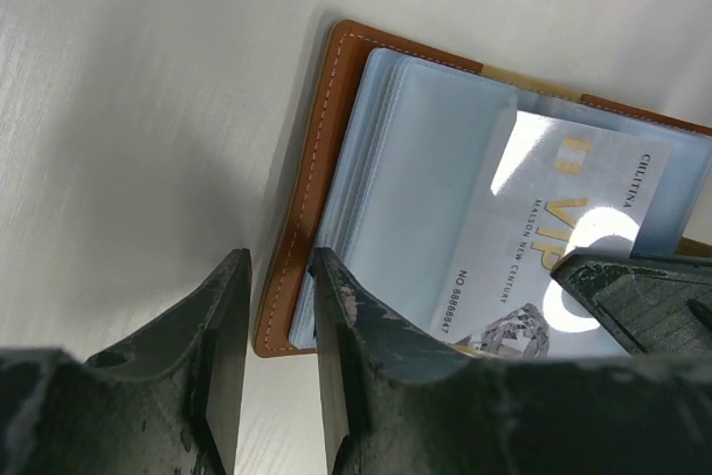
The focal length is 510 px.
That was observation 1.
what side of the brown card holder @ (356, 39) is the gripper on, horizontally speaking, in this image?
left
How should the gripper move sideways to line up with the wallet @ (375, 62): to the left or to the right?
right
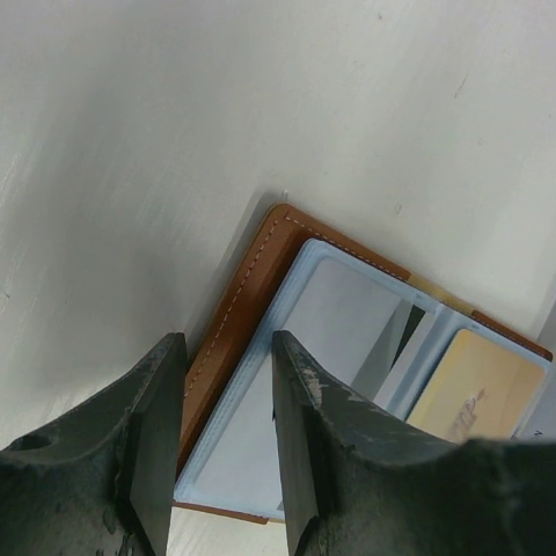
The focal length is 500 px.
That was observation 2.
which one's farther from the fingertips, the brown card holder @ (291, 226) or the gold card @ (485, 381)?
gold card
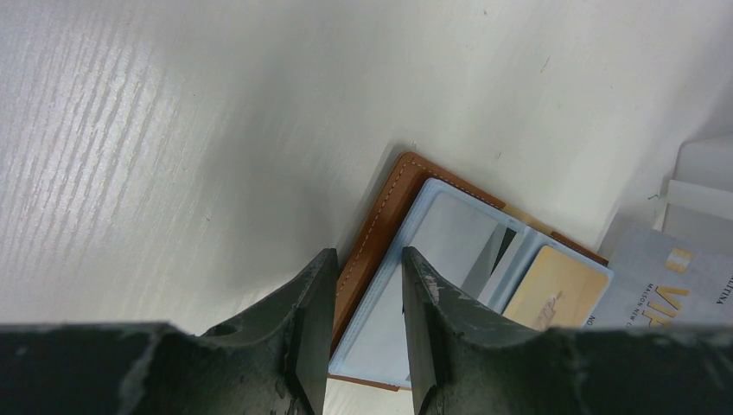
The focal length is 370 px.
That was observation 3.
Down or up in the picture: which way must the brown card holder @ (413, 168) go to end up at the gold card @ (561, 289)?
down
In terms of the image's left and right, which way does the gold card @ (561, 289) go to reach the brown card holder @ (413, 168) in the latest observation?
left
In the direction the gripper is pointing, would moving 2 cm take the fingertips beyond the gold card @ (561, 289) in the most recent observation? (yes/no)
Yes
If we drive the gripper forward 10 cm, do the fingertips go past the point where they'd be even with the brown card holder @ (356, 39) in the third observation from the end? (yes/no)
Yes
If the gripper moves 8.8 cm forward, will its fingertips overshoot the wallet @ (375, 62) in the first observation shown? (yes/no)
Yes
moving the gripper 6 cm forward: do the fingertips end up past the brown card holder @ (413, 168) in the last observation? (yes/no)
Yes
